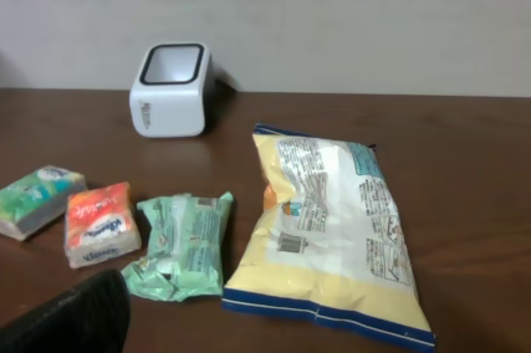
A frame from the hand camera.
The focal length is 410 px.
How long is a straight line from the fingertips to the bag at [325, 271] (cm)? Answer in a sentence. It's 15.4 cm.
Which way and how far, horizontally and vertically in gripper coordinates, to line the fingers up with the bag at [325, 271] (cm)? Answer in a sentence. Go 0.1 cm to the left and 9.6 cm down.
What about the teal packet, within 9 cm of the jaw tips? No.
